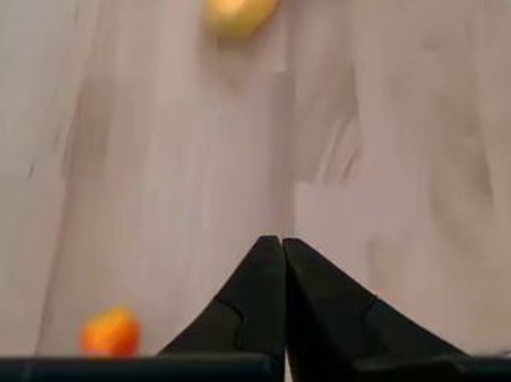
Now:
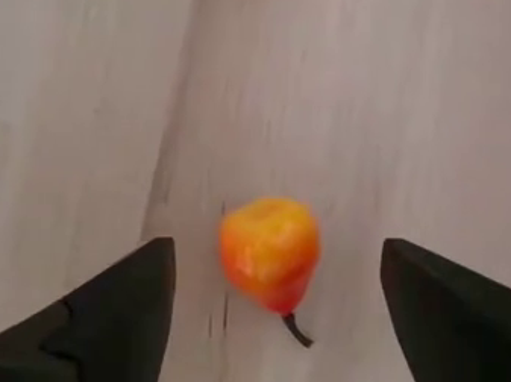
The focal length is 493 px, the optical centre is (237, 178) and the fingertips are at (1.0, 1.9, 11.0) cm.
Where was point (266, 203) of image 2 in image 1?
[109, 310]
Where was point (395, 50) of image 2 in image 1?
[183, 214]
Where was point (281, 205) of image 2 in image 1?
[116, 309]
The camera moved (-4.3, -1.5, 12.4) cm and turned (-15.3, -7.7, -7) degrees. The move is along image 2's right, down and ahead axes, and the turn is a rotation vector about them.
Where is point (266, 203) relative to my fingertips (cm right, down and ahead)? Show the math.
Same point in image 1: (109, 310)
Lens distortion: small
Corrected for the turn = (109, 310) rotated by (15.3, 7.7, 7) degrees = (174, 162)
Disparity in x = 174 - 266 = -92 px
Pixels from centre = 174 - 237 = -63 px
Depth = (focal length × move right - pixels from centre × move ahead) / disparity = (493 × (-4.3) - (-63) × 12.4) / (-92) = (-2119.9 - (-781.2)) / (-92) = -1338.7 / (-92) = 14.6 cm
Right of the camera = (x - centre x) × depth / focal length = (266 - 237) × 14.6 / 493 = 0.9 cm
Down from the camera = (y - centre y) × depth / focal length = (203 - 178) × 14.6 / 493 = 0.7 cm
Offset = (right, down, depth) - fingertips = (0.9, 0.7, 14.6) - (1.0, 1.9, 11.0) = (-0.1, -1.2, 3.6) cm
Would closing now pinch that exact spot? no
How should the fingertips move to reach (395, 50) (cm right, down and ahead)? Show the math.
Same point in image 1: (183, 214)
Lens distortion: small
Corrected for the turn = (183, 214) rotated by (15.3, 7.7, 7) degrees = (253, 78)
Disparity in x = 253 - 395 = -142 px
Pixels from centre = 253 - 237 = 16 px
Depth = (focal length × move right - pixels from centre × move ahead) / disparity = (493 × (-4.3) - 16 × 12.4) / (-142) = (-2119.9 - 198.4) / (-142) = -2318.3 / (-142) = 16.3 cm
Right of the camera = (x - centre x) × depth / focal length = (395 - 237) × 16.3 / 493 = 5.2 cm
Down from the camera = (y - centre y) × depth / focal length = (50 - 178) × 16.3 / 493 = -4.2 cm
Offset = (right, down, depth) - fingertips = (5.2, -4.2, 16.3) - (1.0, 1.9, 11.0) = (4.2, -6.1, 5.3) cm
Would closing now pinch that exact spot? no
